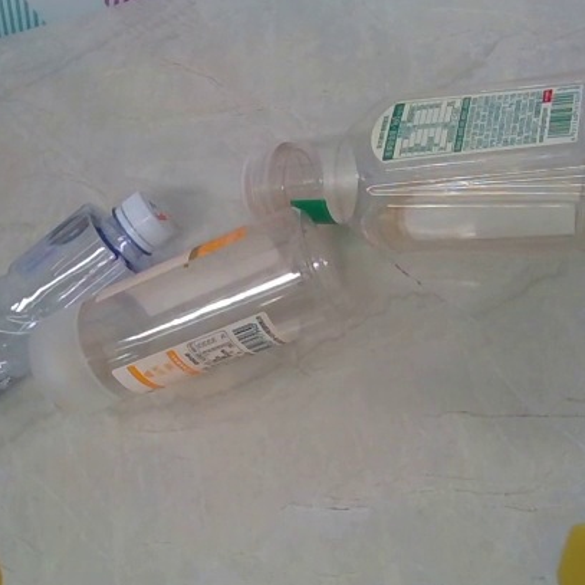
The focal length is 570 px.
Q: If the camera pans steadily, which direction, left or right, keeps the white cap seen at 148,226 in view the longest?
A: Left.
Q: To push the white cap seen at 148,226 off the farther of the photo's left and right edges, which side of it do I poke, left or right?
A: Left.
